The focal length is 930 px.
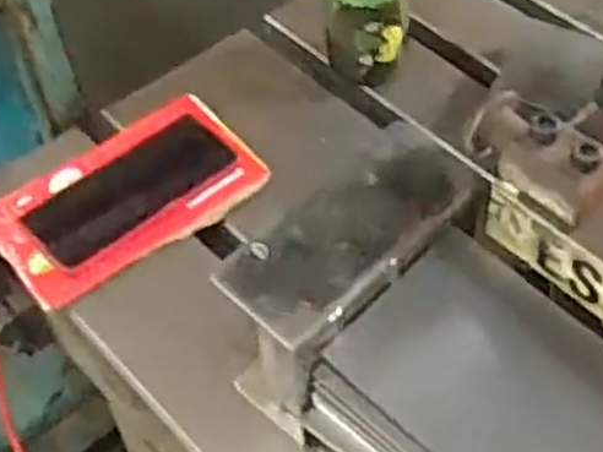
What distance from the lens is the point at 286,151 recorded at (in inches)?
30.64

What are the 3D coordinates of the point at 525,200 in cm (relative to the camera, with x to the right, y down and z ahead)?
(13.5, -1.6, 55.1)

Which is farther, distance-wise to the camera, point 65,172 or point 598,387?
point 65,172

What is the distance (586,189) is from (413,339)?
13.1cm

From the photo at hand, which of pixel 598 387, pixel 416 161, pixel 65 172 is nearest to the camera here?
pixel 598 387

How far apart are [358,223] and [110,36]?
3.758ft

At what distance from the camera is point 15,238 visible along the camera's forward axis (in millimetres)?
723

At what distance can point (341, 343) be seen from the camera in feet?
1.748

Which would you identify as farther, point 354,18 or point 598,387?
point 354,18

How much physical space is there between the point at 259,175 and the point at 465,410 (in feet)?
0.966

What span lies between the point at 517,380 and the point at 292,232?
0.156m

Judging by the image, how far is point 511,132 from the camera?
549mm

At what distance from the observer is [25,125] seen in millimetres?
1143

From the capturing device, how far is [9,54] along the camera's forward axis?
1066mm

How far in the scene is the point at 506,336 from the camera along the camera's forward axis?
1.757 ft

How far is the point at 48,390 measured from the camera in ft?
4.852

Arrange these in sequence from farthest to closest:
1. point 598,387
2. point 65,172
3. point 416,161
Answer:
point 65,172 → point 416,161 → point 598,387

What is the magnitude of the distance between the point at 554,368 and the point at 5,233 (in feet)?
1.396

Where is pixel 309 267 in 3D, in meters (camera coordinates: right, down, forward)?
(0.006, 0.024, 0.539)

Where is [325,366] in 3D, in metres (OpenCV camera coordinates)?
(0.015, 0.081, 0.538)

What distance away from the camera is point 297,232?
21.66 inches

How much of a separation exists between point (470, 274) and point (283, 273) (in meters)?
0.112
